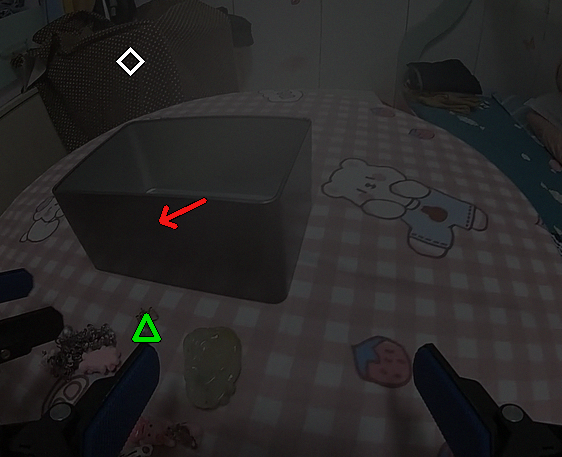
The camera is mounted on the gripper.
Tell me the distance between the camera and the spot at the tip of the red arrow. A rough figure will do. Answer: 148 millimetres
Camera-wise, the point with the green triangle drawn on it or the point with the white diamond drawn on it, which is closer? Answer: the point with the green triangle drawn on it
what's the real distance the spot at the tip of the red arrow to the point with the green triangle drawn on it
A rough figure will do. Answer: 60 millimetres
